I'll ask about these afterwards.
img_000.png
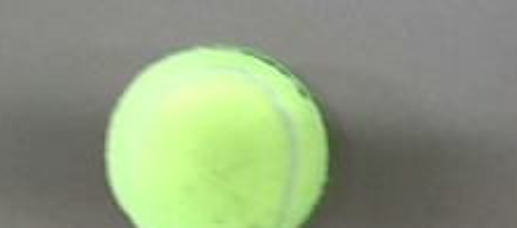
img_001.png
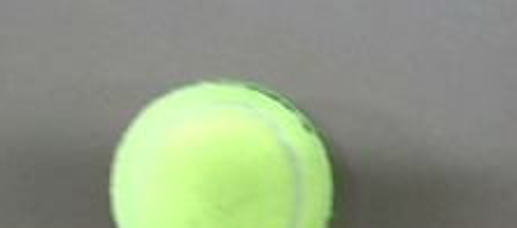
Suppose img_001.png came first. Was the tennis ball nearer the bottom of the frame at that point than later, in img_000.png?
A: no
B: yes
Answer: B
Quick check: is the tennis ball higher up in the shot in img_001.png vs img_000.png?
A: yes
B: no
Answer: B
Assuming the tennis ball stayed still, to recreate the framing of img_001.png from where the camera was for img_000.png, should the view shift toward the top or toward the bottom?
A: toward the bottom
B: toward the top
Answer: B
